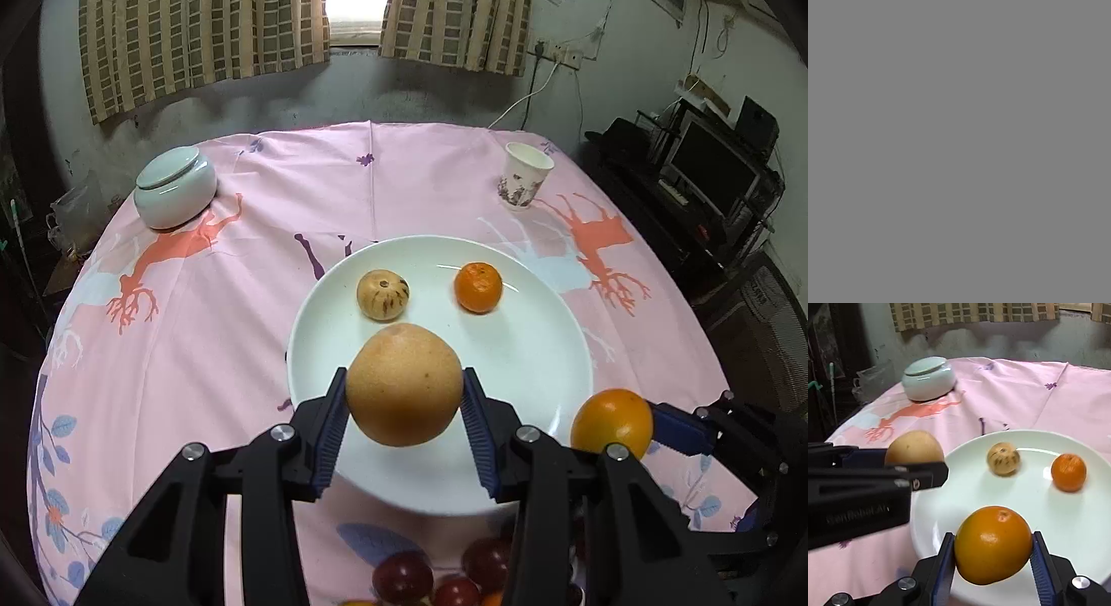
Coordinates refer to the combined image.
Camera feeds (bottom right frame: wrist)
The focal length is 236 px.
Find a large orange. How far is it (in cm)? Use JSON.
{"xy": [993, 545], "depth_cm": 10.0}
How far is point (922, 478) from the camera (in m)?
0.136
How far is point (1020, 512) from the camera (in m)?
0.281
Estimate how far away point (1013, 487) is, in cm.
30.9
